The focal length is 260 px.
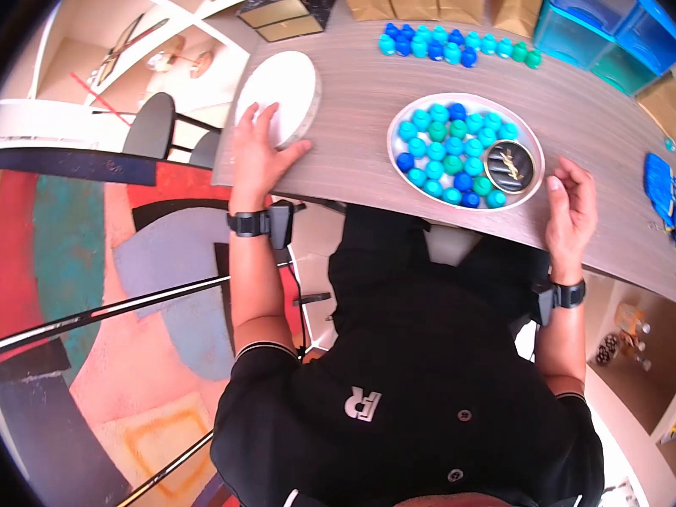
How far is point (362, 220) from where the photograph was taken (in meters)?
0.556

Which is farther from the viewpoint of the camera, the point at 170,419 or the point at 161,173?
the point at 161,173

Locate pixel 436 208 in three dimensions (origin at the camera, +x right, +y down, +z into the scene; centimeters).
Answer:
(13.6, -6.3, 34.0)

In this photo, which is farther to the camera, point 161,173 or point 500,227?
point 161,173

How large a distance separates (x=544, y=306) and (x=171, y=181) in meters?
0.900

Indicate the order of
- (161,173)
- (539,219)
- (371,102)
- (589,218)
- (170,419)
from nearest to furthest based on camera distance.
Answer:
(589,218)
(539,219)
(371,102)
(170,419)
(161,173)

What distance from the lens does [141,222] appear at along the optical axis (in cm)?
51.1

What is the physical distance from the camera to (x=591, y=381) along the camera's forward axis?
0.504m

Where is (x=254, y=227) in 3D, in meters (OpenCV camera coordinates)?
(-0.120, -0.038, 0.359)

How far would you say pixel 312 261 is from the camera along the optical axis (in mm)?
1142

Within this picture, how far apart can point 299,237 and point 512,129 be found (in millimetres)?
988

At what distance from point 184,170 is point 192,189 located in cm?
8.2

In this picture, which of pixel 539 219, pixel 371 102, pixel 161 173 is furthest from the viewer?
pixel 161 173

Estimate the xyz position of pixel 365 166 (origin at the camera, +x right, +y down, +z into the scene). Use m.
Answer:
(0.039, -0.128, 0.364)

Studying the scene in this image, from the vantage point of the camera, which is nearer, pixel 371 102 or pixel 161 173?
pixel 371 102

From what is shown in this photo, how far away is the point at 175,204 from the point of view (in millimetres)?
627

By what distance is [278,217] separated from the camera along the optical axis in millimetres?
357

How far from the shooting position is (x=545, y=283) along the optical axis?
0.836 feet

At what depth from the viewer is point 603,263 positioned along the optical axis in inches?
10.00

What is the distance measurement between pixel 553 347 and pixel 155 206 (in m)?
0.902

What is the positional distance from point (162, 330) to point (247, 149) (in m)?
0.463

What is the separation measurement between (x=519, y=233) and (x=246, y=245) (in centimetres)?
39.3

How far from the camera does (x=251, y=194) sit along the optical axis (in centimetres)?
34.8
